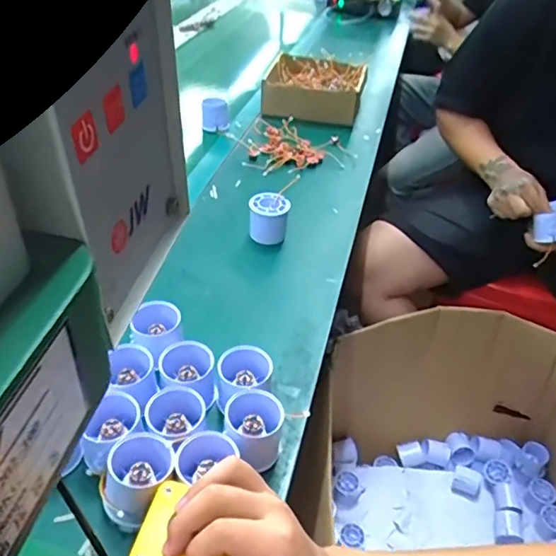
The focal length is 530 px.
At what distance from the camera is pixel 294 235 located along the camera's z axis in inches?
29.79

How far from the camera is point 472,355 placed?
45.57 inches

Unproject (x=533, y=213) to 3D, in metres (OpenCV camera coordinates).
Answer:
(0.447, -0.113, 0.923)

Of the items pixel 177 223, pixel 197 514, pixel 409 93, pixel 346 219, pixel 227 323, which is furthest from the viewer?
pixel 409 93

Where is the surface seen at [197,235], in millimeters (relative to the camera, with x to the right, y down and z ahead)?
(-111, -59, 721)

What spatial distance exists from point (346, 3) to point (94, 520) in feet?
5.503

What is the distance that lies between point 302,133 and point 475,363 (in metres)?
0.631

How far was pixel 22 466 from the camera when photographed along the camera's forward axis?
4.66 inches

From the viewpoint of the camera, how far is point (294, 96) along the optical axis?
102.0 cm

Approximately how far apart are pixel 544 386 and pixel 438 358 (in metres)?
0.219

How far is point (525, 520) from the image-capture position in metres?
1.076

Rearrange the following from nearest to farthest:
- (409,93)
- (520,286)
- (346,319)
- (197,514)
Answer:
(197,514), (520,286), (346,319), (409,93)

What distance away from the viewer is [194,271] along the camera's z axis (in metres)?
0.675

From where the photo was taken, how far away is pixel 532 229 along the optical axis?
940 millimetres

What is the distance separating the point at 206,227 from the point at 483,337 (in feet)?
2.228

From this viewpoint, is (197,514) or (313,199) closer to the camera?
(197,514)

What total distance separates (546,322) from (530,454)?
0.982 ft

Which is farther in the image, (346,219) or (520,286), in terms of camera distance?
(520,286)

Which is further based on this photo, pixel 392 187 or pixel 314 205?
pixel 392 187

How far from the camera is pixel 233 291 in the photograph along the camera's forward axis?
672mm

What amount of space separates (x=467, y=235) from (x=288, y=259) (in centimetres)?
50.7

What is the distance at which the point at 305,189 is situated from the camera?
2.793 ft

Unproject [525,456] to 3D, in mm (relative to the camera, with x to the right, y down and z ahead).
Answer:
(530, 383, 1130)
